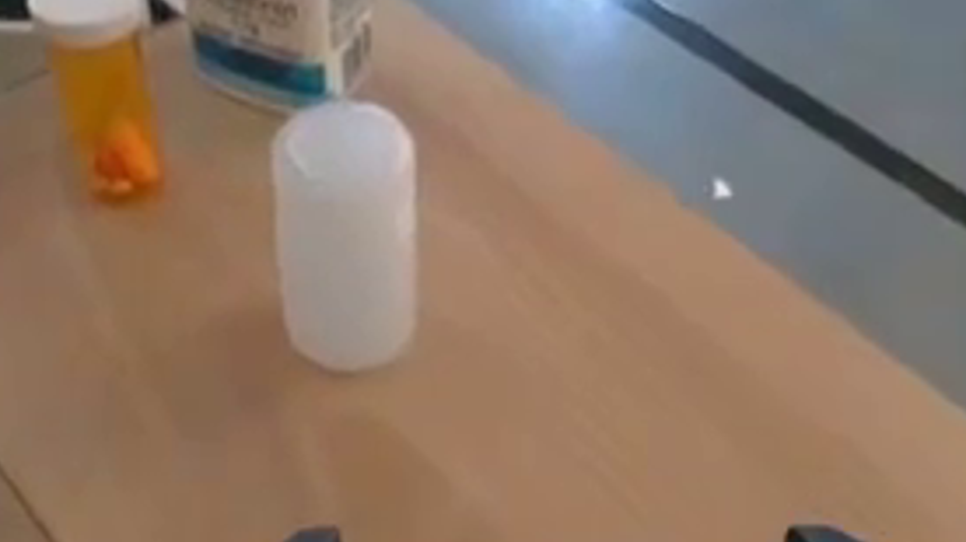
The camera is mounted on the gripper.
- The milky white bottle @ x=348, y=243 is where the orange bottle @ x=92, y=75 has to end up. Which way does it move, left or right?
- right
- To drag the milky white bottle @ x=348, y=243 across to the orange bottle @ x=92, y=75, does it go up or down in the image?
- up
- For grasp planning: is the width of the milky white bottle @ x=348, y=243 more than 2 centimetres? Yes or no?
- yes
